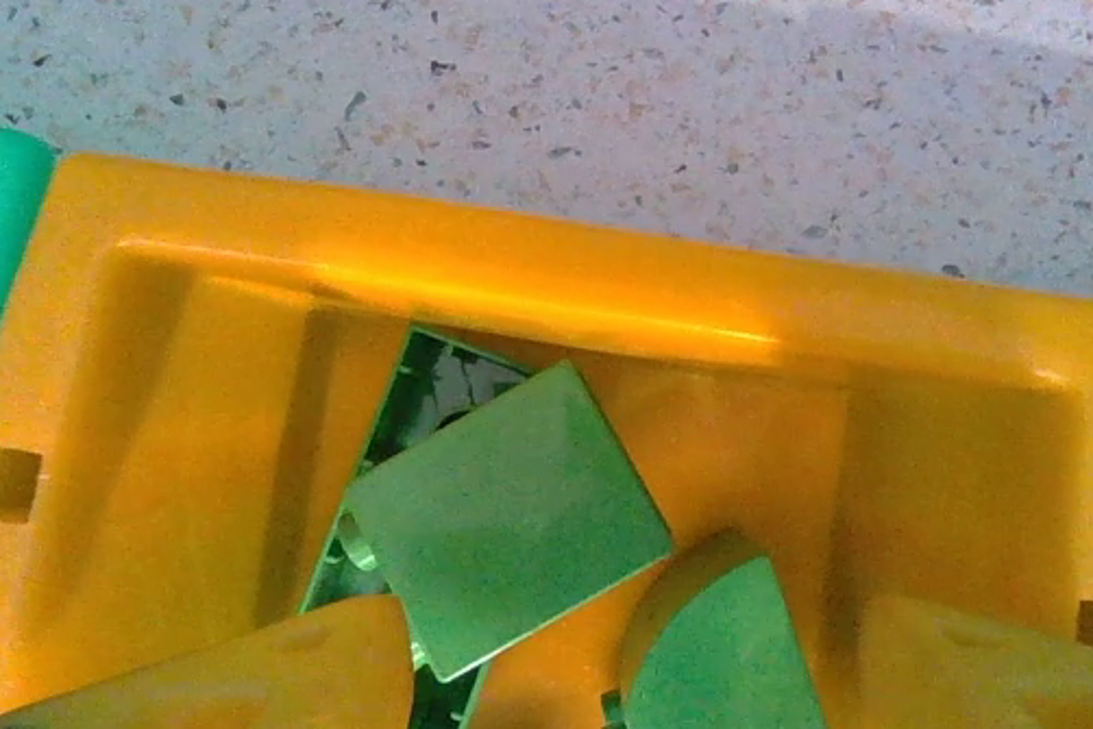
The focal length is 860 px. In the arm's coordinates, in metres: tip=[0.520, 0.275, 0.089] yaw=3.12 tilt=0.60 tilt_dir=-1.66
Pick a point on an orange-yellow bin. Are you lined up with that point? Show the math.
Orange-yellow bin: at (578, 283)
Where the gripper would land if lowered straight down: (624, 596)
Offset right in the picture ≈ -0.006 m
Offset up in the picture ≈ 0.038 m
Picture right, in the arm's axes = (cos(yaw), sin(yaw)) = (cos(3.12), sin(3.12)) = (-1.000, 0.022)
Picture up, in the arm's axes = (-sin(yaw), cos(yaw)) = (-0.022, -1.000)
Move = offset right × picture right + offset up × picture up = -0.006 × (-1.000, 0.022) + 0.038 × (-0.022, -1.000) = (0.005, -0.038) m
New position = tip + move = (0.520, 0.275) + (0.005, -0.038) = (0.525, 0.237) m
Distance to move = √(0.005² + (-0.038)²) = 0.038 m
Lined up (within 0.02 m)? 0.038 ≥ 0.02, so no
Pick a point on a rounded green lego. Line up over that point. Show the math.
Rounded green lego: at (728, 675)
Where the gripper would land if lowered straight down: (624, 596)
Offset right in the picture ≈ 0.016 m
Offset up in the picture ≈ -0.014 m
Picture right, in the arm's axes = (cos(yaw), sin(yaw)) = (cos(3.12), sin(3.12)) = (-1.000, 0.022)
Picture up, in the arm's axes = (-sin(yaw), cos(yaw)) = (-0.022, -1.000)
Move = offset right × picture right + offset up × picture up = 0.016 × (-1.000, 0.022) + (-0.014) × (-0.022, -1.000) = (-0.016, 0.014) m
New position = tip + move = (0.520, 0.275) + (-0.016, 0.014) = (0.504, 0.289) m
Distance to move = √((-0.016)² + 0.014²) = 0.021 m
Lined up before moving (within 0.02 m)? 0.021 ≥ 0.02, so no
